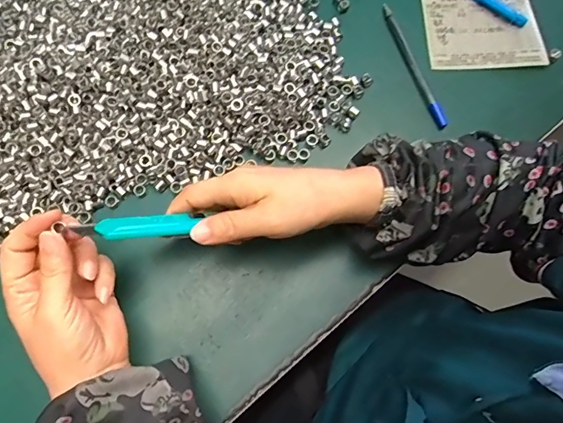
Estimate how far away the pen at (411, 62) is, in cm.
40.4
